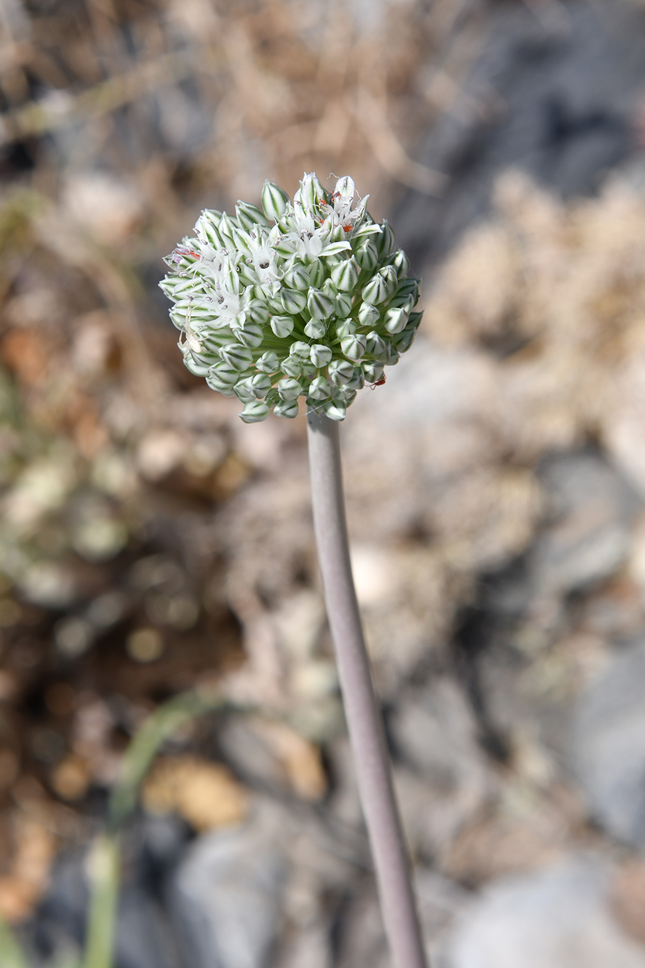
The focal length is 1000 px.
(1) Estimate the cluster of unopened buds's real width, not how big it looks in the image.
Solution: around 4.3 cm
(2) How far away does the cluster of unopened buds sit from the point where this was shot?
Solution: around 17.2 cm
